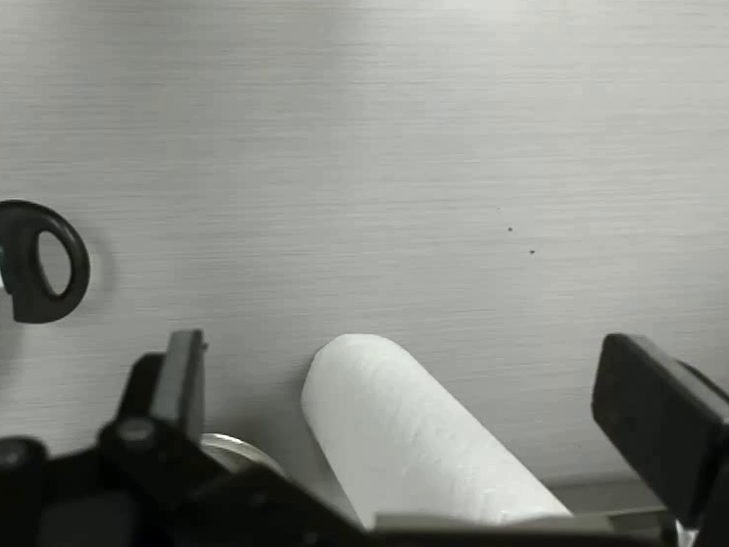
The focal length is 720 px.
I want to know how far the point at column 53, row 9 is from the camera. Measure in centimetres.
48.5 centimeters
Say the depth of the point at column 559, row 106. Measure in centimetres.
62.2 centimeters
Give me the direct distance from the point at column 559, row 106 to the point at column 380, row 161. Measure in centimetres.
15.8 centimeters
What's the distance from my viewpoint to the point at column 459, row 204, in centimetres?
61.9 centimeters
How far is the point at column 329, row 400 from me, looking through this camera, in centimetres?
56.1 centimeters
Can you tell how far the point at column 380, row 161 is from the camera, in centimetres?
58.8 centimeters
